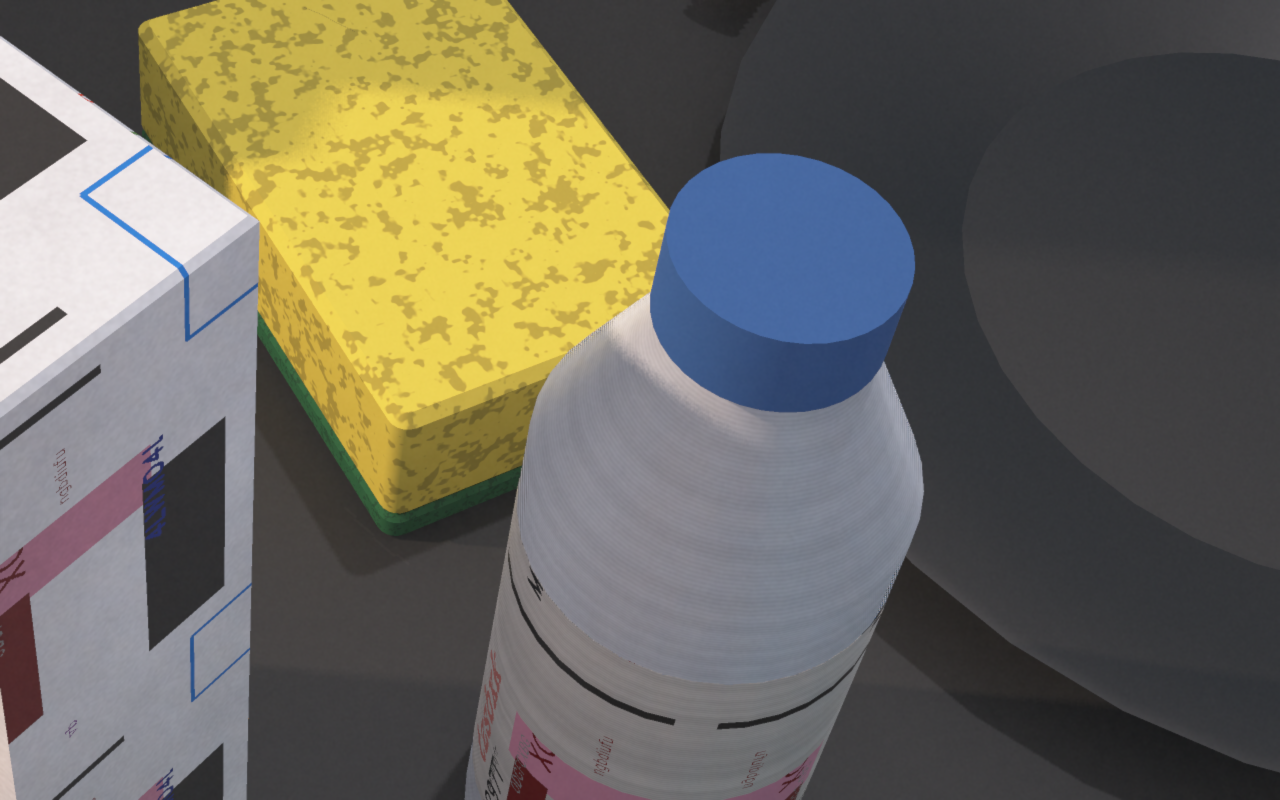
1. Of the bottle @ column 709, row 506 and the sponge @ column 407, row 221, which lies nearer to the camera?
The bottle.
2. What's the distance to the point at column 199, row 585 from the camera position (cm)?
25.4 cm.
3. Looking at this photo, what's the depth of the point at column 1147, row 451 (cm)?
43.4 cm.
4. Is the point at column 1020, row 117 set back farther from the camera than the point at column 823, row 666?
Yes.
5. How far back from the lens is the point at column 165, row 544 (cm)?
24.0 cm.
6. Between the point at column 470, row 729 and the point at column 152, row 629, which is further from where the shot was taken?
The point at column 470, row 729.
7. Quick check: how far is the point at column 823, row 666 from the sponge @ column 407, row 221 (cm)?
13.8 cm.
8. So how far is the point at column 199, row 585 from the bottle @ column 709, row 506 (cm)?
6.3 cm.
